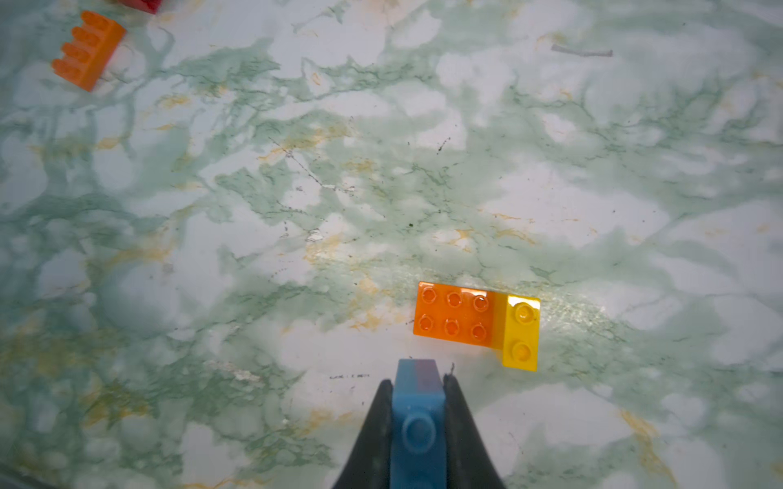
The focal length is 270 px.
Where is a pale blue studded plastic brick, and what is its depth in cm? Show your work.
Position in the image: (417, 396)
Edges: (392, 424), (443, 424)
Size in pixels = 443 - 392 = 51 px
True size ≈ 1.4 cm
Depth = focal length · true size / size in pixels = 270 · 1.4 / 51 = 7.4 cm
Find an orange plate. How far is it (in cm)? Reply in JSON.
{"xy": [455, 316], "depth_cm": 17.3}
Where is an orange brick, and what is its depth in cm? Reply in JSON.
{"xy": [99, 34], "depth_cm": 24.8}
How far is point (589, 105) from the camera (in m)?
0.194
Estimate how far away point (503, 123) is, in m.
0.200
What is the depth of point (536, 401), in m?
0.169
